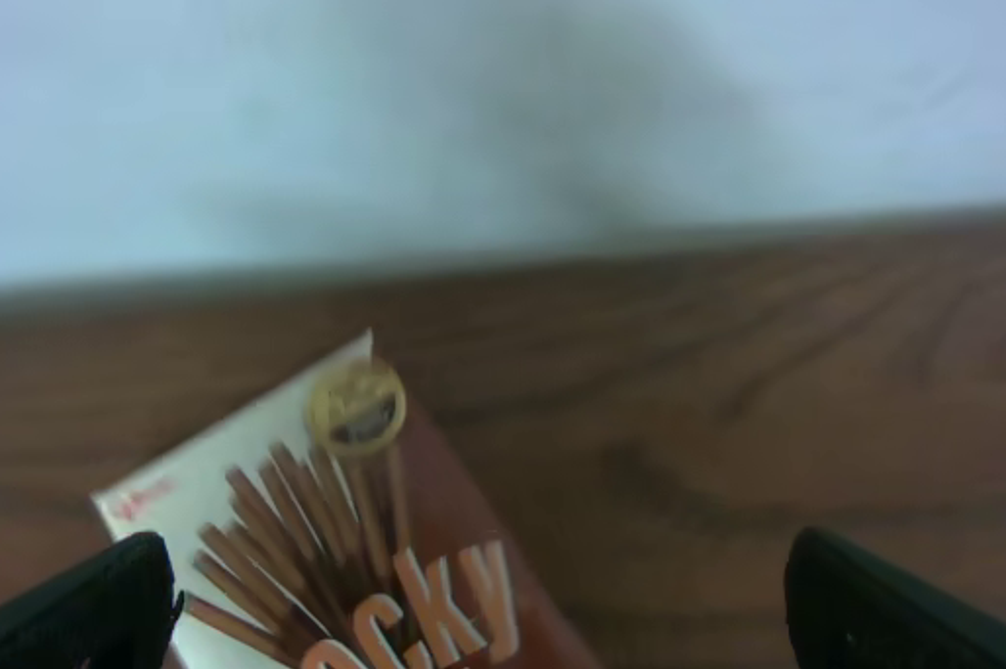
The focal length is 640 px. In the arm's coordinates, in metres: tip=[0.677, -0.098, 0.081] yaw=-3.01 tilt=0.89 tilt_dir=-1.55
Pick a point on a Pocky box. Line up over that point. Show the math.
Pocky box: pixel (378, 587)
Spot straight below the gripper: (438, 605)
Gap right in the image ≈ -0.013 m
Gap up in the image ≈ 0.003 m
Image right, in the arm's axes = (cos(yaw), sin(yaw)) = (cos(-3.01), sin(-3.01)) = (-0.991, -0.131)
Image up, in the arm's axes = (-sin(yaw), cos(yaw)) = (0.131, -0.991)
Move = gap right × image right + gap up × image up = -0.013 × (-0.991, -0.131) + 0.003 × (0.131, -0.991) = (0.013, -0.001) m
New position = tip + move = (0.677, -0.098) + (0.013, -0.001) = (0.690, -0.099) m
Length of the move = √(0.013² + (-0.001)²) = 0.013 m
Lined up to begin with (within 0.02 m)? 0.013 < 0.02, so yes
